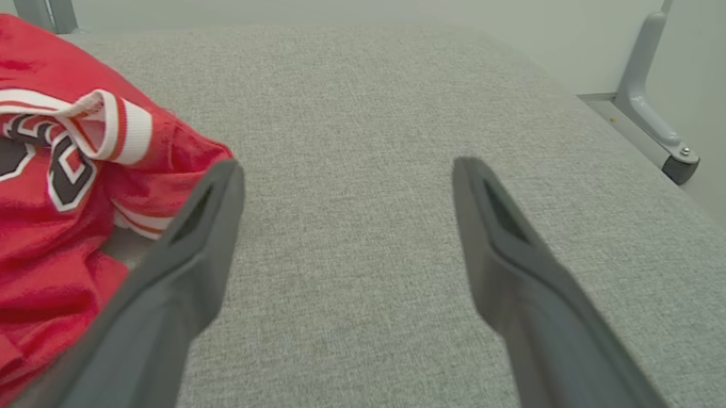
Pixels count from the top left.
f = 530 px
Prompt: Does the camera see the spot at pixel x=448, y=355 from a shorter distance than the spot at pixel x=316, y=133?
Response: yes

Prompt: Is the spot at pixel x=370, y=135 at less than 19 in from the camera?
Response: yes

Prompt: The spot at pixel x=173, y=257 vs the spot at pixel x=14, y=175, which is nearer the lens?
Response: the spot at pixel x=173, y=257

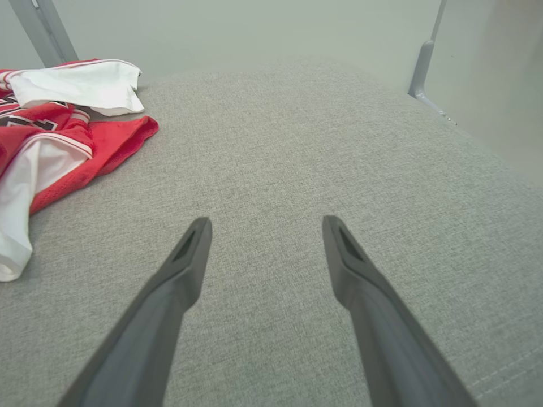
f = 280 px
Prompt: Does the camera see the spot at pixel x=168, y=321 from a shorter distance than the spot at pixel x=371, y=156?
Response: yes

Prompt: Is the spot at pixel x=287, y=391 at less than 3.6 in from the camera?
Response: no

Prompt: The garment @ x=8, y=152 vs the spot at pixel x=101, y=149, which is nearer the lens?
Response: the garment @ x=8, y=152

